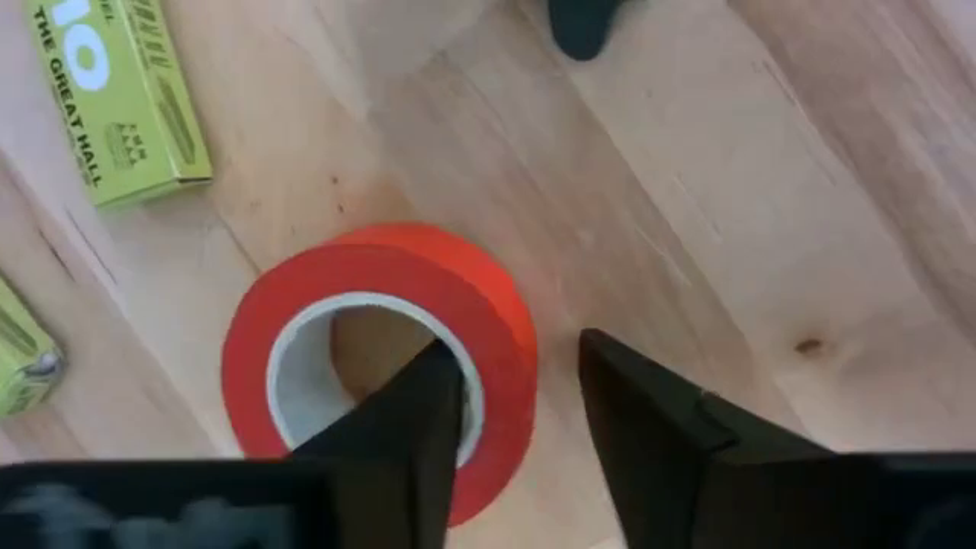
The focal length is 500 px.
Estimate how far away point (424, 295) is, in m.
0.088
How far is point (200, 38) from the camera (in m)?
0.116
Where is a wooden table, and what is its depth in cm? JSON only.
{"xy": [732, 182], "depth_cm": 9.6}
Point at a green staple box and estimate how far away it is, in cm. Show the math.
Position in the image: (119, 95)
Endpoints: (60, 109), (179, 68)
Size in pixels = sqrt((179 - 60)^2 + (109 - 68)^2) = 126 px
Actual size: about 2.8 cm
Depth = focal length * actual size / size in pixels = 500 * 2.8 / 126 = 11.1 cm
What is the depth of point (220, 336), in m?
0.132
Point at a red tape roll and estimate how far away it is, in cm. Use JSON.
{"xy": [378, 363], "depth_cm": 12.1}
